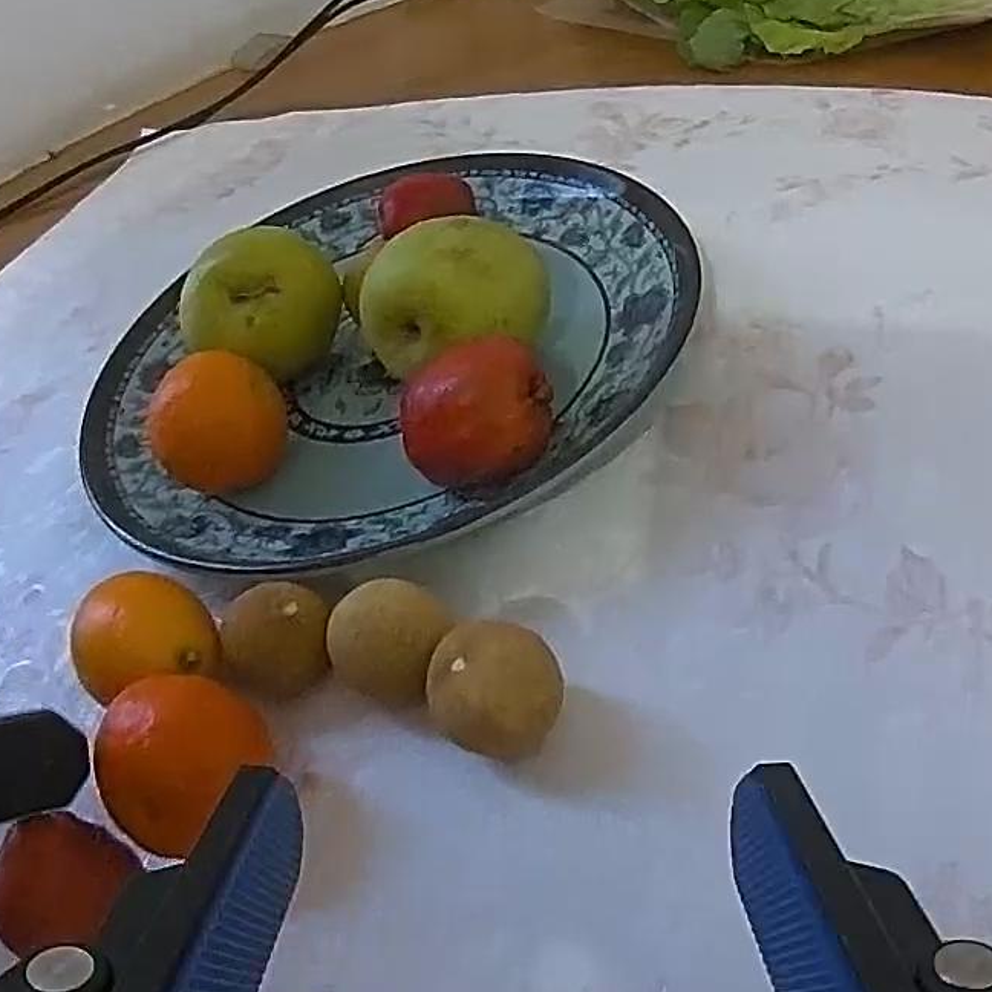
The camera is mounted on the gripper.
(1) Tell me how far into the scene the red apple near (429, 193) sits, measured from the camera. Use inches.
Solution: 10.3 in
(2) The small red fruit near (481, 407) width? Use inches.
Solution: 1.3 in
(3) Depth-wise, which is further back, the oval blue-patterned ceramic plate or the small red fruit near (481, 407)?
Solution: the oval blue-patterned ceramic plate
